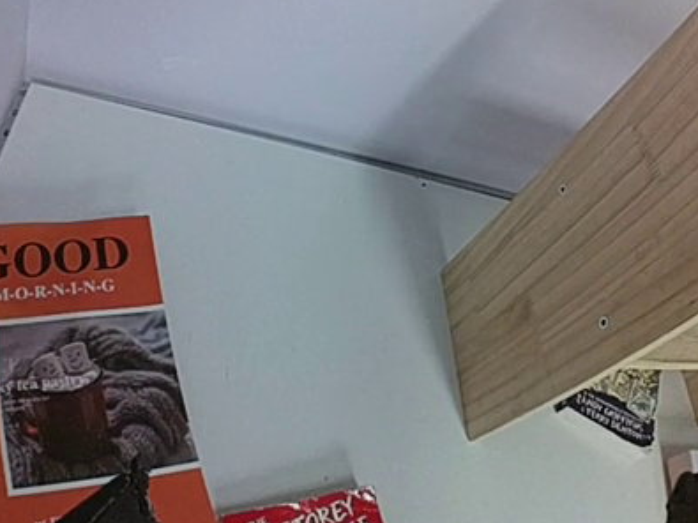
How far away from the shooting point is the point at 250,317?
21.83 inches

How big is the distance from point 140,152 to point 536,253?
40.4 centimetres

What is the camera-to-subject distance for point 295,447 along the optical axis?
50.7 cm

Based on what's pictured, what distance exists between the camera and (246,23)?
56.0 centimetres

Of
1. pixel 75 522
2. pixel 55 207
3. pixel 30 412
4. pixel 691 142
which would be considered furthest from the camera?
pixel 55 207

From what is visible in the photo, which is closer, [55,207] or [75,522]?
[75,522]

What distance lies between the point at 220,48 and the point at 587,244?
0.406 meters

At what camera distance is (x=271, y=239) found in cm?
60.9

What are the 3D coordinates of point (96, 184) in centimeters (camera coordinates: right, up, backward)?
(-25.0, 7.1, -55.5)

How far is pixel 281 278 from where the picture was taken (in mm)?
590

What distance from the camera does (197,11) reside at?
1.773ft

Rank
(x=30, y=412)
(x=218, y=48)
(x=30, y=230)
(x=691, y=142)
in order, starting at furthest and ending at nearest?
(x=218, y=48), (x=30, y=230), (x=30, y=412), (x=691, y=142)

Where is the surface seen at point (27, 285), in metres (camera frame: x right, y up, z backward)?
(-0.260, -0.024, -0.442)

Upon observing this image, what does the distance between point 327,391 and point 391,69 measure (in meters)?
0.340

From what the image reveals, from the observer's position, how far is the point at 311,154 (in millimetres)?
688

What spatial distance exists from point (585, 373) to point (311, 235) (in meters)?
0.314

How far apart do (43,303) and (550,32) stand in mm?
556

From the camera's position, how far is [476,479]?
55.5 centimetres

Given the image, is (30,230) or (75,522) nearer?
(75,522)

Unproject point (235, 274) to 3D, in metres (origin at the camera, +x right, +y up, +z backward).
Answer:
(-0.108, -0.013, -0.571)

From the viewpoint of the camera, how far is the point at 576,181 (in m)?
0.479

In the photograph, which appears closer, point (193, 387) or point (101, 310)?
point (101, 310)

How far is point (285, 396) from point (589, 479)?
0.349m
